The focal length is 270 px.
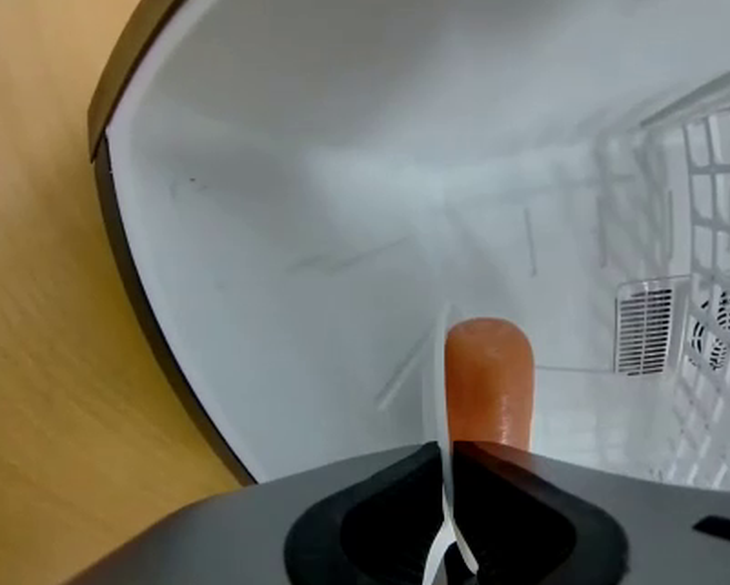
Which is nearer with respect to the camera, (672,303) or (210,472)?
(210,472)

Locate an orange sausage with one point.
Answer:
(485,378)

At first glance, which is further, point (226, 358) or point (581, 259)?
point (581, 259)

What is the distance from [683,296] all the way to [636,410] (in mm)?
131

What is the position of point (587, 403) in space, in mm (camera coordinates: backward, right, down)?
(-199, 214, 112)

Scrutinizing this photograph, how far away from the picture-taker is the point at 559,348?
20.0 cm

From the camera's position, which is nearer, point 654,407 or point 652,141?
point 652,141

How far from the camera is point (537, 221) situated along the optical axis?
17.9cm

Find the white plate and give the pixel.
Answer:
(448, 483)

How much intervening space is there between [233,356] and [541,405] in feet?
0.903

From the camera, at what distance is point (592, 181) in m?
0.149

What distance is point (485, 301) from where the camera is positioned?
22.2cm

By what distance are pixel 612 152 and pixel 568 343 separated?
0.165 metres

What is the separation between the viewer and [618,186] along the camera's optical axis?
13.9 centimetres

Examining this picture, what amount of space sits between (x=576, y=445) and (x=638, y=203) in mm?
260

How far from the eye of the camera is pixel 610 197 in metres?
0.145

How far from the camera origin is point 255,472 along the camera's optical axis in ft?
0.257

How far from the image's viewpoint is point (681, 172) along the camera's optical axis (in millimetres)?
106

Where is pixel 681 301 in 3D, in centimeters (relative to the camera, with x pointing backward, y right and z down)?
(-12.8, 25.2, 0.3)
